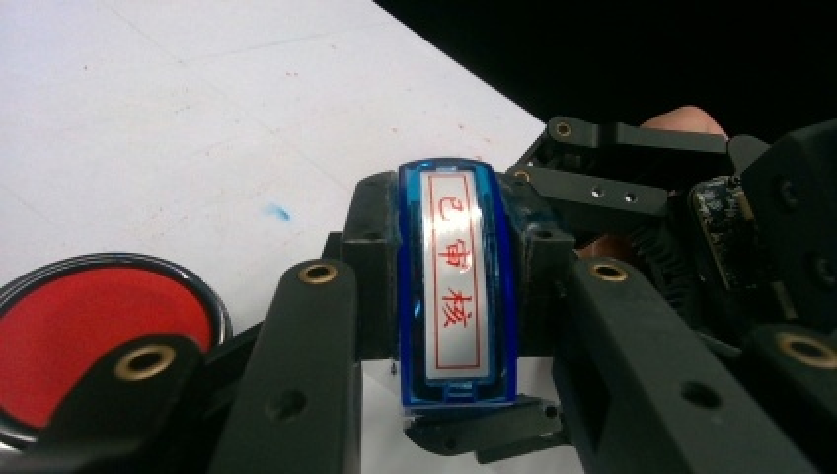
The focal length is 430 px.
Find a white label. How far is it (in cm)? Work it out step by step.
Pixel: (451, 214)
Opposite edges: (452, 172), (457, 377)
Span in the image = √((457 − 452)² + (377 − 172)²) = 205 px
Actual span ≈ 4.7 cm
Depth = focal length × actual span ÷ span in the image = 430 × 4.7 ÷ 205 = 9.9 cm
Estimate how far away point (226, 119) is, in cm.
23.9
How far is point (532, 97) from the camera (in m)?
0.644
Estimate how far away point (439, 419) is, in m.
0.112
